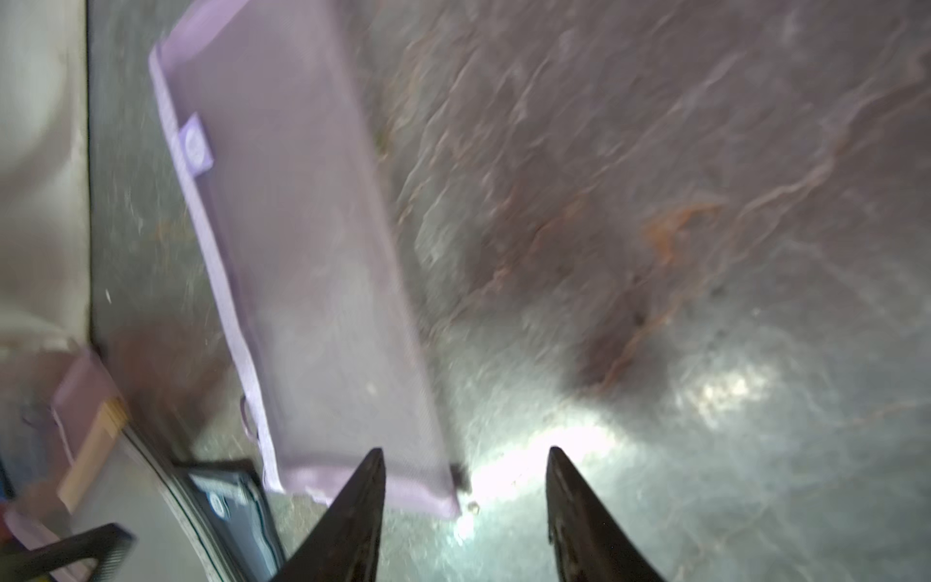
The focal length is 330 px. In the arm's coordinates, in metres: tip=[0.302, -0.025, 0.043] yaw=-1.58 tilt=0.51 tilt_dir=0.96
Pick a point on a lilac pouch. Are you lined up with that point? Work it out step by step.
Lilac pouch: at (269, 144)
Spot straight below the gripper: (498, 410)
Error right in the image ≈ -0.107 m
Error up in the image ≈ 0.097 m
Image right, in the arm's axes = (cos(yaw), sin(yaw)) = (cos(-1.58), sin(-1.58)) = (-0.009, -1.000)
Image up, in the arm's axes = (-sin(yaw), cos(yaw)) = (1.000, -0.009)
Move = error right × image right + error up × image up = -0.107 × (-0.009, -1.000) + 0.097 × (1.000, -0.009) = (0.098, 0.106) m
Goal = tip + move = (0.302, -0.025) + (0.098, 0.106) = (0.400, 0.081) m
Length of the move = √(0.098² + 0.106²) = 0.144 m
Lined up (within 0.02 m)? 0.144 ≥ 0.02, so no
